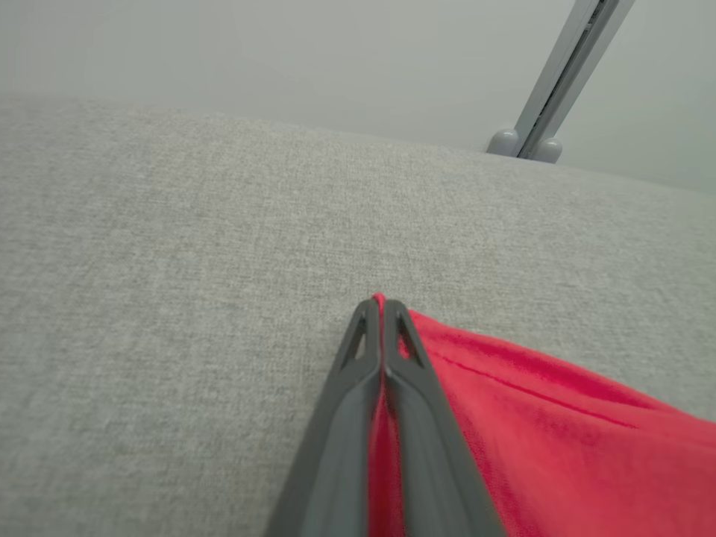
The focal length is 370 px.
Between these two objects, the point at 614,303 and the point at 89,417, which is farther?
the point at 614,303

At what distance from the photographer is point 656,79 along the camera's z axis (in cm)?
46.5

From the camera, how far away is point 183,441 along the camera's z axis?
89 mm

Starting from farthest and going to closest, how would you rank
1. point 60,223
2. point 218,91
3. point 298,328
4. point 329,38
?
point 218,91, point 329,38, point 60,223, point 298,328

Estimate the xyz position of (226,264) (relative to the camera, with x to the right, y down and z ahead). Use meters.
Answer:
(-0.045, -0.001, 0.129)

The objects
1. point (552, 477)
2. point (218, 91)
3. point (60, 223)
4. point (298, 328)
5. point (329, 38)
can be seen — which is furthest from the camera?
point (218, 91)

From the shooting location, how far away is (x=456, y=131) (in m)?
0.540

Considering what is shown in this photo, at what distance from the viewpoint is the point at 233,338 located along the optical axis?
10.9 cm

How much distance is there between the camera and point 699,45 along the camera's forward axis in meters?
0.428

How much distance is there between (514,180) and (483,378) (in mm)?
140

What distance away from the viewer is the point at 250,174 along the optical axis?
0.558 feet

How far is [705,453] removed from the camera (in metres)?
0.092

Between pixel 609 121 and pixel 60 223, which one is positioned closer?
pixel 60 223

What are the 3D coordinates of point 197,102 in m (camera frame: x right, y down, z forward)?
(-0.215, -0.223, 0.517)

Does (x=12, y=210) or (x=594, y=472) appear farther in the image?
(x=12, y=210)

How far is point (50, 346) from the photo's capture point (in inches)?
4.01

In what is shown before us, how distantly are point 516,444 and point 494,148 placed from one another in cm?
53.9

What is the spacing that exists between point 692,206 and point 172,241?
309mm

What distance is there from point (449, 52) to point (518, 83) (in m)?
0.108

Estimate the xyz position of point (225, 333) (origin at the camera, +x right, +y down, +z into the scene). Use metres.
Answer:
(-0.039, 0.019, 0.110)

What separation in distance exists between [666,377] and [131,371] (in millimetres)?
171

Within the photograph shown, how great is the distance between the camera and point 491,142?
1.803 feet

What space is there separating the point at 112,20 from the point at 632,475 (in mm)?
616
